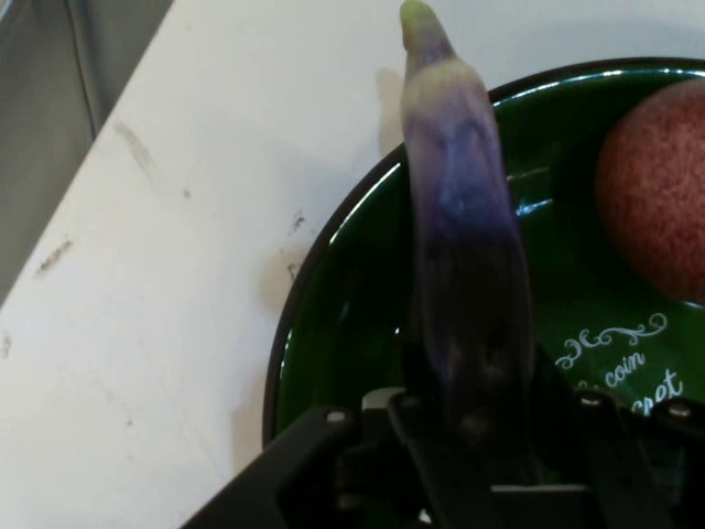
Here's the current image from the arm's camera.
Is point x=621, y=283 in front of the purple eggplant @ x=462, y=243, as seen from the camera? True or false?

false

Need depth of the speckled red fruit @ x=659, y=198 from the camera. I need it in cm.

About 17.7 centimetres.

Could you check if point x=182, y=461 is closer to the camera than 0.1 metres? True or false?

false

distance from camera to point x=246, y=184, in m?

It's 0.259 metres away.

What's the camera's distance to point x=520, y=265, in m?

The camera is 0.163 metres from point x=520, y=265.

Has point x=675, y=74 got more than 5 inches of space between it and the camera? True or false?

true

